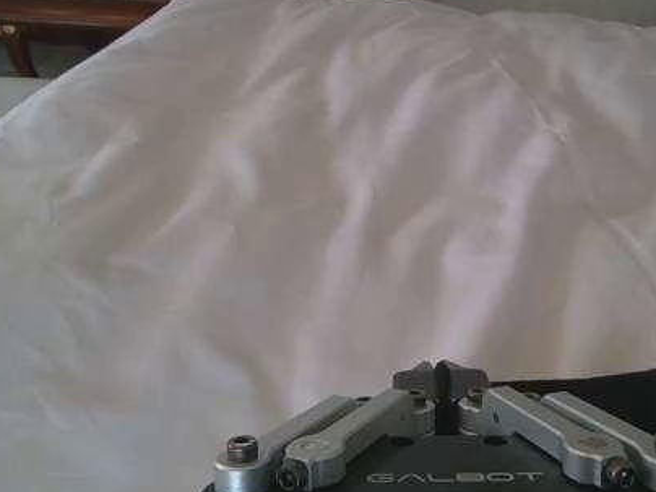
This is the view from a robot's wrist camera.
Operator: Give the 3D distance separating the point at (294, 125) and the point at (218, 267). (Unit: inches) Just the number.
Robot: 10
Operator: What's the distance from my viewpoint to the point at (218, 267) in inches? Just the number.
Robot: 15
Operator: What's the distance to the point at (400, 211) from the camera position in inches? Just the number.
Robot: 18
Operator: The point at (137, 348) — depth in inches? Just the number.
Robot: 12
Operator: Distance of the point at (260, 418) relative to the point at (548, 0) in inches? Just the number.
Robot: 129
